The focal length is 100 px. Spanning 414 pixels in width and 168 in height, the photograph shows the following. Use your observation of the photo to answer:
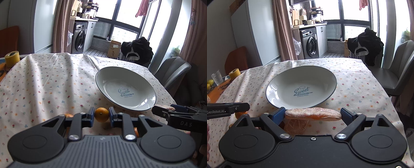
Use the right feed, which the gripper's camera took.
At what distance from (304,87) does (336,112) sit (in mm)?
176

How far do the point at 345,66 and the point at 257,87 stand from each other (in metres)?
0.364

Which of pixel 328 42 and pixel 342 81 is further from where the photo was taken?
pixel 328 42

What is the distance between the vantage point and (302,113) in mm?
121

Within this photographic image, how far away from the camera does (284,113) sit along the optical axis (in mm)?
123

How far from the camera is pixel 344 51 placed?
2356 mm

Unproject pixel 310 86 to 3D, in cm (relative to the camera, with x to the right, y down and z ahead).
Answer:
(-0.8, 0.3, 28.9)

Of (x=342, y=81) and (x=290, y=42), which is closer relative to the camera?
(x=342, y=81)

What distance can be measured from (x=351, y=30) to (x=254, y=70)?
252.4cm

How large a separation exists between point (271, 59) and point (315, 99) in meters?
0.995

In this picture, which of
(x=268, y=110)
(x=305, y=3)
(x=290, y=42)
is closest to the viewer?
(x=268, y=110)

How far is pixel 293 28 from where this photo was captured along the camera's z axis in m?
1.299

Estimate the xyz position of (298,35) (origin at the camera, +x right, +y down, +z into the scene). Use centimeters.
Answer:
(-24.0, -81.3, 138.2)

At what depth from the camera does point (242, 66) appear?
849 millimetres

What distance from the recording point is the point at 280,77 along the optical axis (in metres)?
0.306

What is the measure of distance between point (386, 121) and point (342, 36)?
2.717 meters

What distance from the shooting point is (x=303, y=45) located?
5.004ft

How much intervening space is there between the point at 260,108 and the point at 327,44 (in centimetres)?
263.7

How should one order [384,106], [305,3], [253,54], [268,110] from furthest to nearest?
1. [305,3]
2. [253,54]
3. [268,110]
4. [384,106]

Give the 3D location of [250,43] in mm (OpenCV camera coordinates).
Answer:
(-684, -454, 807)

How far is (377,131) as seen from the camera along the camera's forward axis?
53mm

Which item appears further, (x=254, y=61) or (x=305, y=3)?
(x=305, y=3)

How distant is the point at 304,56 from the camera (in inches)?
64.72
